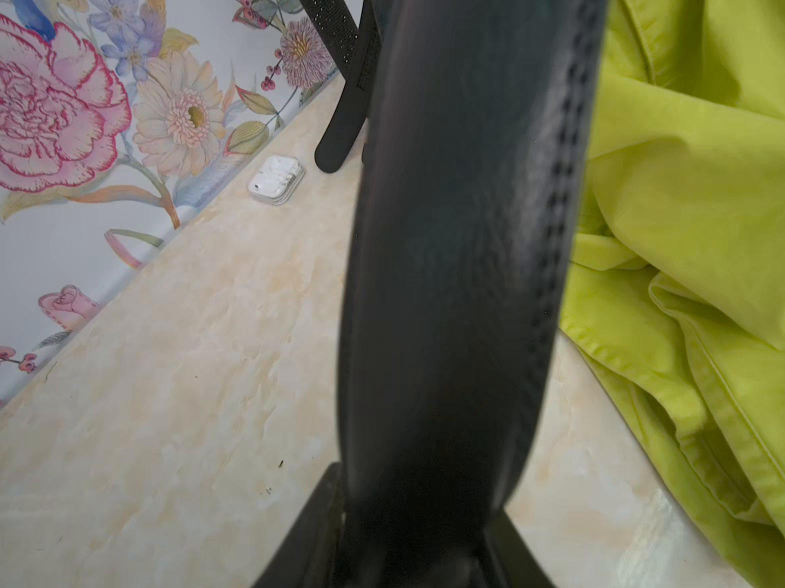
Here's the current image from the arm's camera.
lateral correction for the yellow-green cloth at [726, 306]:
right
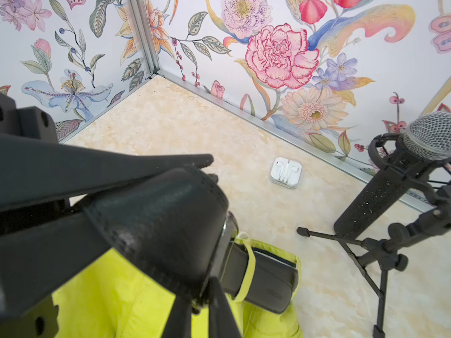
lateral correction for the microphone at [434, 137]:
right
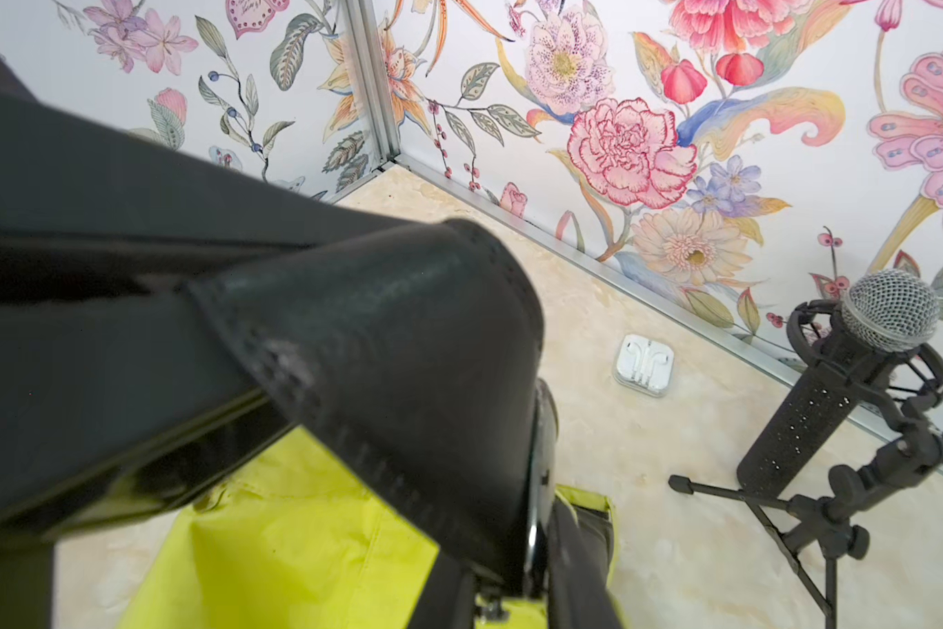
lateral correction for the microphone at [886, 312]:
right
